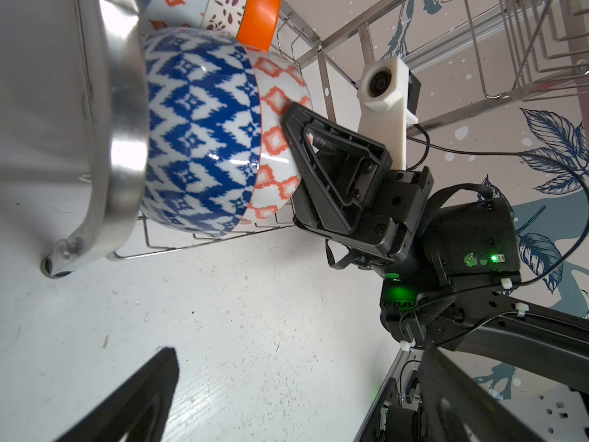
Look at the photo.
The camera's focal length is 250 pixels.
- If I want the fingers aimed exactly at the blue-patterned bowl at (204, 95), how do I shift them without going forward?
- 3.9cm left; 8.3cm up
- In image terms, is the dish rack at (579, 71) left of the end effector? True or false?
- false
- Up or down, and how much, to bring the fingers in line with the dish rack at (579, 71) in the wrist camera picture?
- 9.6cm up
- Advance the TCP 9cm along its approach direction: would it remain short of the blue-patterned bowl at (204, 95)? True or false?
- false
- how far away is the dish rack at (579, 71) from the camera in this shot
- 22.1cm
